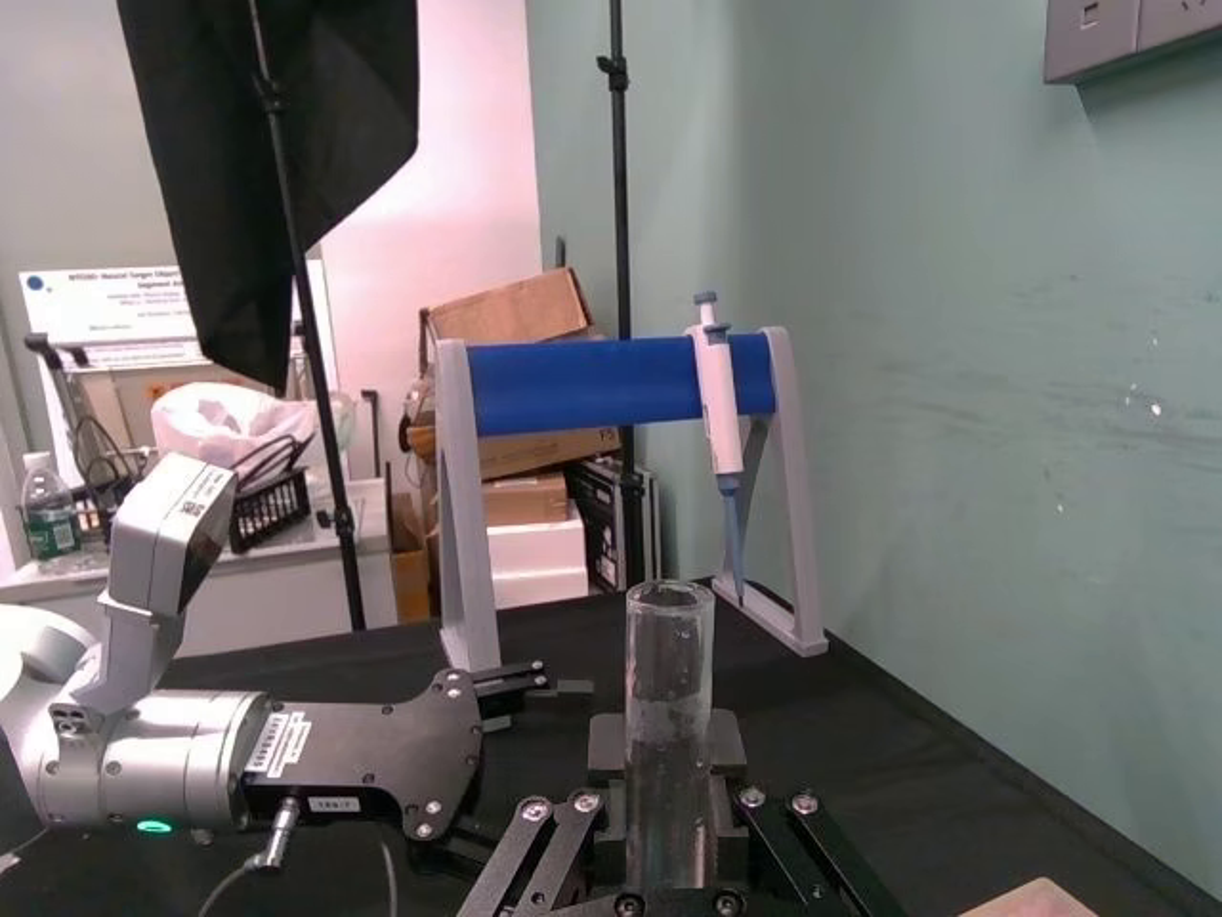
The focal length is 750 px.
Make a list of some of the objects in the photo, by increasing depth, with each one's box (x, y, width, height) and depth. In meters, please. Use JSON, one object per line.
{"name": "white and blue pipette", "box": [687, 292, 58, 314], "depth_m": 0.598}
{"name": "black softbox light", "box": [118, 0, 300, 390], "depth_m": 1.097}
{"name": "plastic water bottle", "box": [21, 453, 61, 120], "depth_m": 1.104}
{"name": "black plastic basket", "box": [229, 468, 80, 86], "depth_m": 1.212}
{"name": "black plastic basket", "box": [73, 476, 63, 72], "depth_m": 1.251}
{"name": "white plastic bag", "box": [151, 382, 166, 86], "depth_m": 1.356}
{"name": "cardboard box", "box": [493, 565, 97, 46], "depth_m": 1.770}
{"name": "cardboard box", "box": [483, 472, 84, 53], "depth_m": 1.801}
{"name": "cardboard box", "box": [388, 495, 42, 128], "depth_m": 2.142}
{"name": "white poster board", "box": [19, 260, 319, 225], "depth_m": 2.422}

